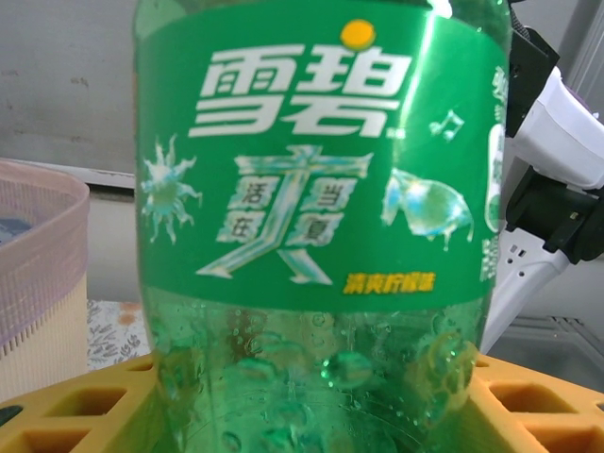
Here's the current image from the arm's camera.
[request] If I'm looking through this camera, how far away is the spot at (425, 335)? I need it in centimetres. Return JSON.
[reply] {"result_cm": 5.9}
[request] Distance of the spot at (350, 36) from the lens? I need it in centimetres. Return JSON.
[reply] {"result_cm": 5.2}
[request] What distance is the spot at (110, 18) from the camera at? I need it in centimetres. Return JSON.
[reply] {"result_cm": 58.5}
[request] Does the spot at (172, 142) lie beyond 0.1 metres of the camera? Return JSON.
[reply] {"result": false}
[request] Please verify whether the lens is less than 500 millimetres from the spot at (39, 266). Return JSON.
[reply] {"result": true}
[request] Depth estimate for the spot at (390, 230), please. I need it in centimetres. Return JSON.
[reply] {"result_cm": 5.5}
